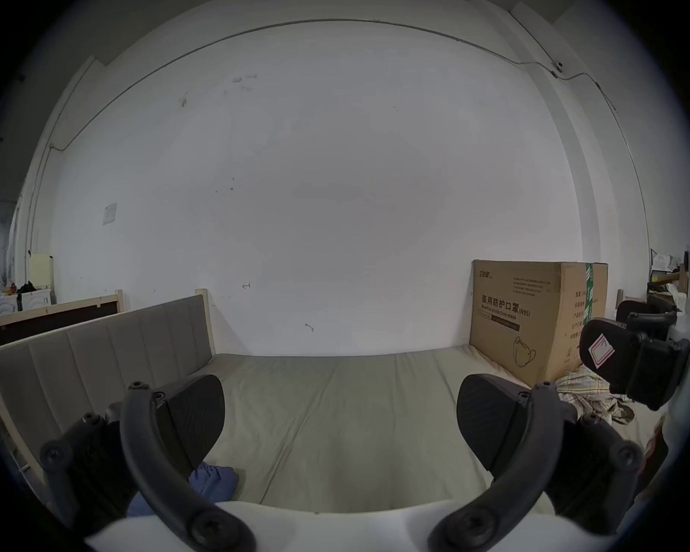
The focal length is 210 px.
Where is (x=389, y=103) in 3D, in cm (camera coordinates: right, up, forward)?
(28.2, 106.7, 102.1)

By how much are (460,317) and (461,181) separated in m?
0.799

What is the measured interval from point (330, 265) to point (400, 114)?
3.320ft

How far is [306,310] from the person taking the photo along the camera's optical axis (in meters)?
1.094

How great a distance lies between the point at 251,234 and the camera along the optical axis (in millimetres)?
1058

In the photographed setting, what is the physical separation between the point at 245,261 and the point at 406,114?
1.285 meters

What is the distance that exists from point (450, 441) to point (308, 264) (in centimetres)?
96.2

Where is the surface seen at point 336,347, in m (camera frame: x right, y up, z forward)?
(-0.044, -0.386, 1.108)

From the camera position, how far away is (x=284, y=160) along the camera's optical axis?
40.90 inches

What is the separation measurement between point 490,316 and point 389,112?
4.234 feet

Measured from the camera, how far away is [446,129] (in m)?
1.031

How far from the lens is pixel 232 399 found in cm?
64.5

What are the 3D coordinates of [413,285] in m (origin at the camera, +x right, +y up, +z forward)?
(0.365, -0.051, 1.101)

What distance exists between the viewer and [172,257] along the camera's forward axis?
1.039 metres

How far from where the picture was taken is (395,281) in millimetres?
1098

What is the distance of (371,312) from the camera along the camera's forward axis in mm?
1104

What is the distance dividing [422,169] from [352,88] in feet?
2.292

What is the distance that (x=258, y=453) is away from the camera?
0.408 meters
